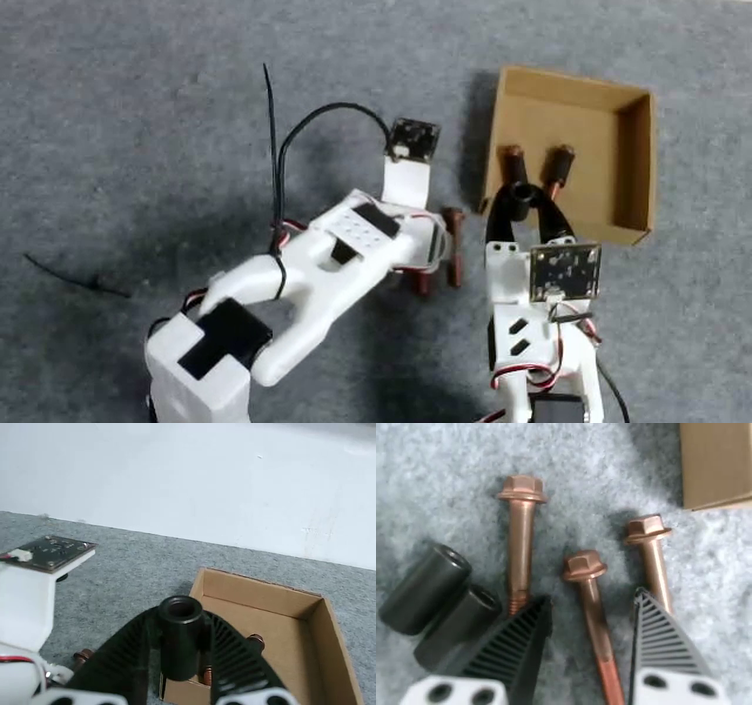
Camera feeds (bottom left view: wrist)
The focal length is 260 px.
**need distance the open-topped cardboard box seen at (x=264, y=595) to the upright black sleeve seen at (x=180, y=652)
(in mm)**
233

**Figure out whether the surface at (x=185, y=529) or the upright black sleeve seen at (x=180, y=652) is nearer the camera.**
upright black sleeve seen at (x=180, y=652)

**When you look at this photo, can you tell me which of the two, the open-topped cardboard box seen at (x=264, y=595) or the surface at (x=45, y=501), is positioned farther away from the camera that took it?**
surface at (x=45, y=501)

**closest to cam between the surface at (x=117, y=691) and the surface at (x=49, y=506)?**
surface at (x=117, y=691)

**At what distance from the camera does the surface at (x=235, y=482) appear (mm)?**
417

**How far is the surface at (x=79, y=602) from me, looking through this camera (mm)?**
298

